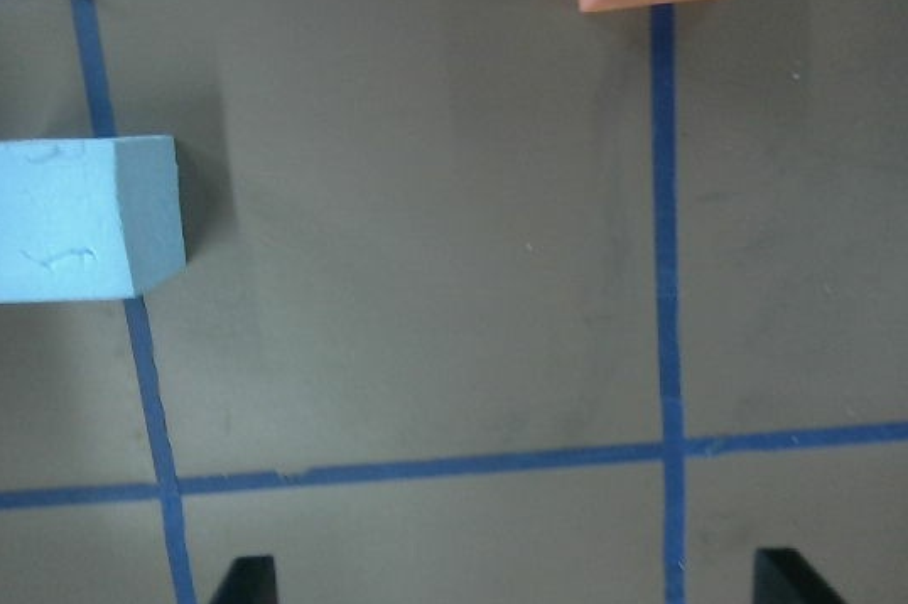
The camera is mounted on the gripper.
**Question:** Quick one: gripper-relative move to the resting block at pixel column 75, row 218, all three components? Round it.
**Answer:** left by 0.15 m; up by 0.07 m; forward by 0.14 m

